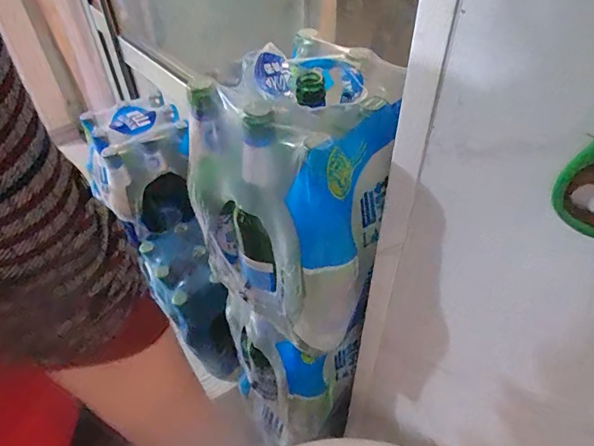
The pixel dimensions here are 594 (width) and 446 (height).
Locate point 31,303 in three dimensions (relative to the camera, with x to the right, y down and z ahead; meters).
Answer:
(-0.161, 0.049, 0.270)

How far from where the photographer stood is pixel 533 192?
9.83 inches

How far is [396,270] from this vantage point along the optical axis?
0.400m

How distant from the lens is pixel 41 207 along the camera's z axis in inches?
10.13

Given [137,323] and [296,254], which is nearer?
[137,323]

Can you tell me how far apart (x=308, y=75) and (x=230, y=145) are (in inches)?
3.94

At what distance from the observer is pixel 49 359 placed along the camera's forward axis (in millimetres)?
291

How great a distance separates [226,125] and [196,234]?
1.545 feet

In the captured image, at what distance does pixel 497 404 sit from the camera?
38.3 centimetres

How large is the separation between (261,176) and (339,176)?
0.075m

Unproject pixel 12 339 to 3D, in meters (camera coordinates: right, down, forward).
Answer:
(-0.177, 0.072, 0.276)

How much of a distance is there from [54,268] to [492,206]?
0.275 meters

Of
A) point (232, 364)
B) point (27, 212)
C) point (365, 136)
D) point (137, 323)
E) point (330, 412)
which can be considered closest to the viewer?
point (27, 212)

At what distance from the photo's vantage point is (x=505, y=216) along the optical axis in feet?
0.899

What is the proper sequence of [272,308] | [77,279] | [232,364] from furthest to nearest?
1. [232,364]
2. [272,308]
3. [77,279]

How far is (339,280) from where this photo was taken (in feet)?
1.310

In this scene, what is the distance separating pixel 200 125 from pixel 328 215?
153mm

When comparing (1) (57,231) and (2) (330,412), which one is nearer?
(1) (57,231)

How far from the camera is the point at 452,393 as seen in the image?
1.395ft

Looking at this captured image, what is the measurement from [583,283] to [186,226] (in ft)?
2.241

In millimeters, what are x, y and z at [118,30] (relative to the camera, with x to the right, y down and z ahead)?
(-428, -460, 1063)

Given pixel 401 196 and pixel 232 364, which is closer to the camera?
pixel 401 196

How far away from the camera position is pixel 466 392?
40.8 centimetres
